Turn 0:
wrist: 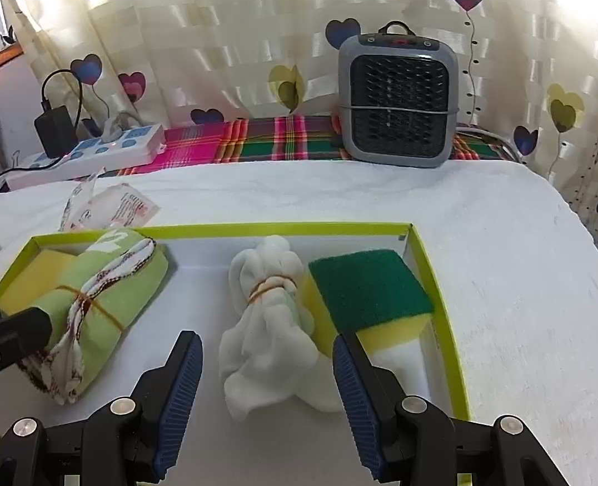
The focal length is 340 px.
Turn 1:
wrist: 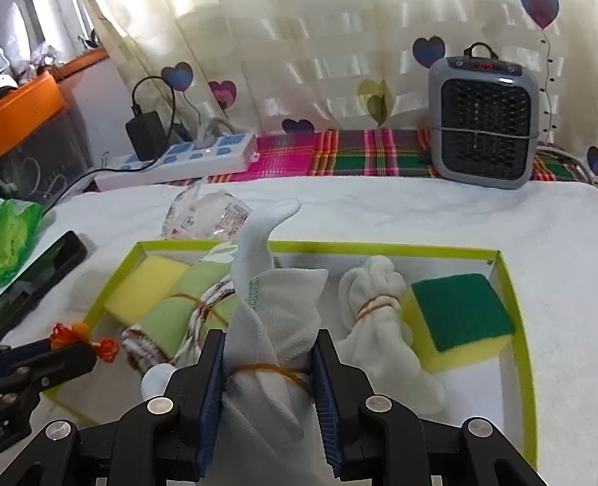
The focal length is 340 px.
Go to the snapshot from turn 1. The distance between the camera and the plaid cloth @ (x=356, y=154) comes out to 422 millimeters.
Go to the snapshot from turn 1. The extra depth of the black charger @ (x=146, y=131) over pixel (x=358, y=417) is 354 millimeters.
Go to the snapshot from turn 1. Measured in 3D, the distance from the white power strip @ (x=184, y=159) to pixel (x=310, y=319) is 387 millimeters.
